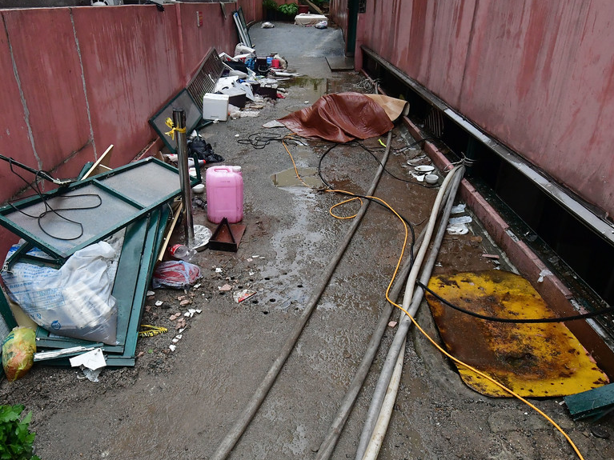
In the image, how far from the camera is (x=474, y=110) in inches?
234

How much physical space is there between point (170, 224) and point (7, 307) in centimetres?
176

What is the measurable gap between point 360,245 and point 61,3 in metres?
4.67

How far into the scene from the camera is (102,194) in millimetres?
4212

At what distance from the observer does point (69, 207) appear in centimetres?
387

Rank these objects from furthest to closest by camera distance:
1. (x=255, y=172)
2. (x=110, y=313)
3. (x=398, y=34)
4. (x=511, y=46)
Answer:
1. (x=398, y=34)
2. (x=255, y=172)
3. (x=511, y=46)
4. (x=110, y=313)

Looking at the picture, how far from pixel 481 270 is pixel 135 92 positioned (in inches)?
205

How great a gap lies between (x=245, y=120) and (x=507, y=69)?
19.1ft

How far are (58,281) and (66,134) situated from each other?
2.06m

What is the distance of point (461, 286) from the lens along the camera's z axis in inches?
168

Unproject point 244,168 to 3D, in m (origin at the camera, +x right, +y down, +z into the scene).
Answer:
(-0.97, -0.93, 7.13)

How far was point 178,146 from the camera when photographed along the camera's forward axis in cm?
419

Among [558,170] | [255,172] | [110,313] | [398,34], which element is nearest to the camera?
[110,313]

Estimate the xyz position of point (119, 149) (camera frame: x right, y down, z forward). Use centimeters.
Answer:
(-246, -105, 602)

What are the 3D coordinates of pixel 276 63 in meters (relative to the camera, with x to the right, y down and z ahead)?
(-1.00, -5.26, 14.97)

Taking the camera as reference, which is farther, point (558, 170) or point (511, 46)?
point (511, 46)

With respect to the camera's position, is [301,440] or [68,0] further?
[68,0]

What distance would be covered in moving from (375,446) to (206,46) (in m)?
11.9

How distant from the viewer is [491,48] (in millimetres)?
5462

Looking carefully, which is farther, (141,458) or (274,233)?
(274,233)

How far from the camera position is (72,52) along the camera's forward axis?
4.70 meters

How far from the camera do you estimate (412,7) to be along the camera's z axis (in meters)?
9.05

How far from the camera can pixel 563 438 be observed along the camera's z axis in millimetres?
2811
